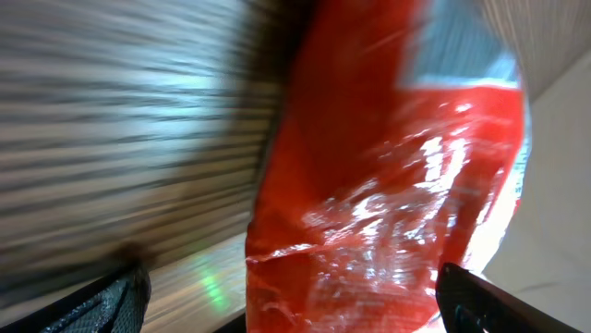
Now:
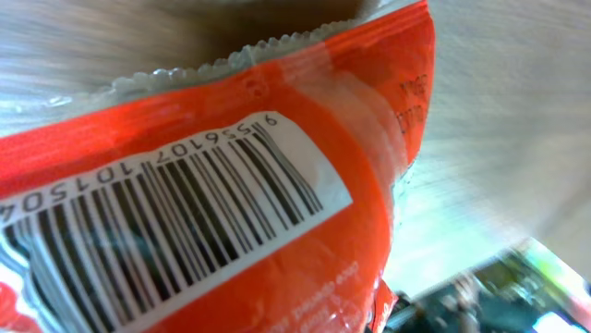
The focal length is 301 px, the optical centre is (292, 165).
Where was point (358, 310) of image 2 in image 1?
moved
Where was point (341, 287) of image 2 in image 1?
moved
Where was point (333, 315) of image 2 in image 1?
moved
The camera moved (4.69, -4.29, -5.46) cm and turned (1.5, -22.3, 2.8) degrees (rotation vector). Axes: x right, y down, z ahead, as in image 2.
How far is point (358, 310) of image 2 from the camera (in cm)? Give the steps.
In image 1: it moved, so can't triangulate
Depth: about 6.2 cm
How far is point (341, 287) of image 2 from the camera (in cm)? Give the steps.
In image 1: it moved, so can't triangulate
Depth: about 6.0 cm
